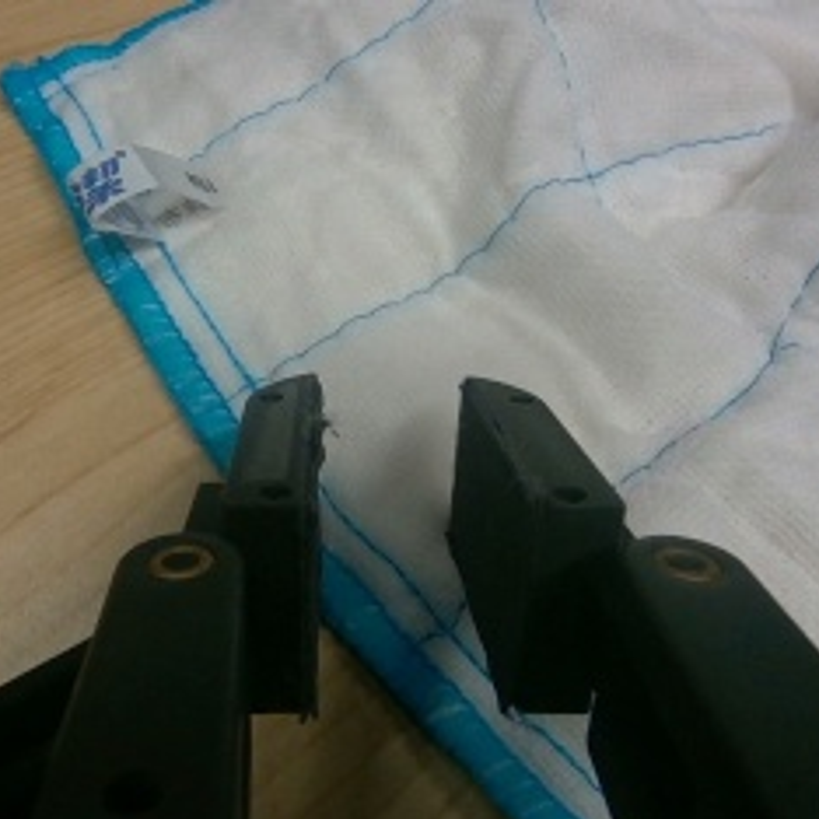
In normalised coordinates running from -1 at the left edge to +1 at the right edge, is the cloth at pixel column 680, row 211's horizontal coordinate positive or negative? Positive.
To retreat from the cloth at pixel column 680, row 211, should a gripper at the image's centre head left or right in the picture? Left.
